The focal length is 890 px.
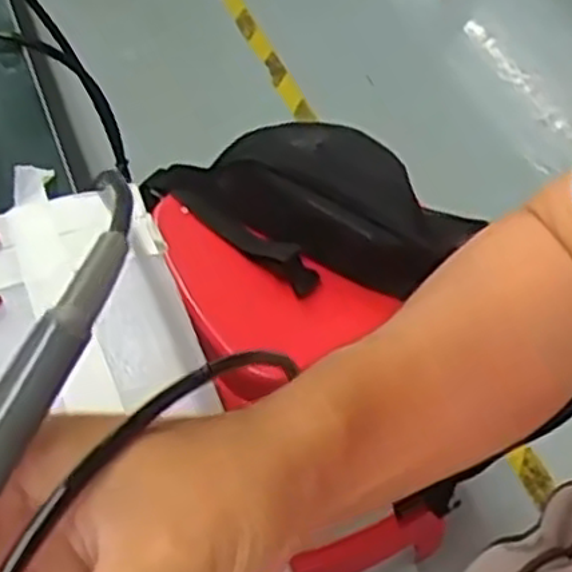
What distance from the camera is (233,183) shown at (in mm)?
800

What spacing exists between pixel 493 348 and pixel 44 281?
175mm

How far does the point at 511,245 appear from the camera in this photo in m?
0.380

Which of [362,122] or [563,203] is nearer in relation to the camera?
[563,203]

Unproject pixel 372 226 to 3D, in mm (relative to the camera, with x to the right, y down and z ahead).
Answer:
(71, -49, 754)

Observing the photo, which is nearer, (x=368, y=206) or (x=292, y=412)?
(x=292, y=412)

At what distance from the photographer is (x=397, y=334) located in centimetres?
32.2

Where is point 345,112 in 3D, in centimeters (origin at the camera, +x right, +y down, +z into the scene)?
(12.4, -36.6, 194.4)

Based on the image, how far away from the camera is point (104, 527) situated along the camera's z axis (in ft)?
0.632

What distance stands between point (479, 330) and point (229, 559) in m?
0.176

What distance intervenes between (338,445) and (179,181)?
60.0 cm

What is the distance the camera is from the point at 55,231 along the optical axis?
0.358 m

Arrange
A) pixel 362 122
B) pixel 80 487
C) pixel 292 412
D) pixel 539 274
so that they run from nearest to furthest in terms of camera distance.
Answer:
pixel 80 487 → pixel 292 412 → pixel 539 274 → pixel 362 122

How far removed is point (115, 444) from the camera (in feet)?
0.691

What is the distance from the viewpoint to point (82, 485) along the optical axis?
200 mm

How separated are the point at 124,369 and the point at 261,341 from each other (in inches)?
17.92

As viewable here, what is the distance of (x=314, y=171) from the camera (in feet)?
2.659

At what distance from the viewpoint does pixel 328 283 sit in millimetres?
795

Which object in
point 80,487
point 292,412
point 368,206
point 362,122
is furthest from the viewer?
point 362,122

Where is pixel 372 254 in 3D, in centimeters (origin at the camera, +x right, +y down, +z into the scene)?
(7.2, -2.6, 76.2)

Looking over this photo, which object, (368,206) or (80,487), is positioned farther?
(368,206)

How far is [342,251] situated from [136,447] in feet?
1.913

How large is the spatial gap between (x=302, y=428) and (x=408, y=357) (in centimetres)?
7.8
